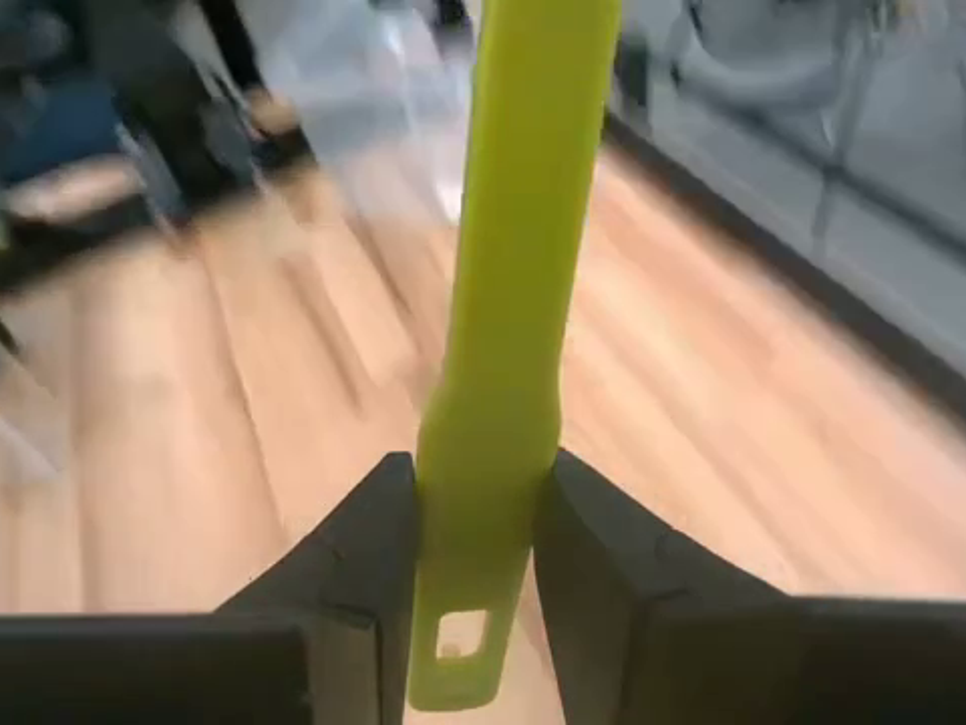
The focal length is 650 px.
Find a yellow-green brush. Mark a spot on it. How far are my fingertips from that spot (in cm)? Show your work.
Where the fingertips would meet: at (471, 477), depth: about 10.9 cm
Yellow-green brush: at (512, 282), depth: about 8.0 cm
Ahead = object depth - fingertip depth = 8.0 - 10.9 = -2.9 cm
Right of the fingertips: about 0.2 cm
Down from the fingertips: about -2.9 cm
Total distance = sqrt(ahead^2 + right^2 + down^2) = sqrt((-2.9)^2 + 0.2^2 + (-2.9)^2) = 4.1 cm
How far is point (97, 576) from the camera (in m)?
0.433
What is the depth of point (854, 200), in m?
1.624
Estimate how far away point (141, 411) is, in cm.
52.0
